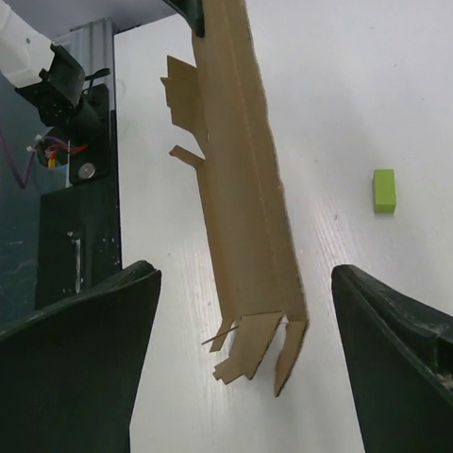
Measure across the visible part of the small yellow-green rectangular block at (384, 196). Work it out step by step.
Real size ≈ 5.5 cm
Edges: (384, 169), (384, 212)
Size in the image = 212 - 169 = 43 px
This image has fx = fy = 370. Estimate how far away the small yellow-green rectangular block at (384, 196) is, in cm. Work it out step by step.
Distance from the camera = focal length × real size / size in the image = 370 × 5.5 / 43 = 47.3 cm
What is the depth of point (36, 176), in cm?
62.2
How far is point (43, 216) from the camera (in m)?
0.583
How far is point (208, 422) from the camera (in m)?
0.418
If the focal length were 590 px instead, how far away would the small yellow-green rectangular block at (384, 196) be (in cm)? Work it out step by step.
Distance from the camera = focal length × real size / size in the image = 590 × 5.5 / 43 = 75.5 cm
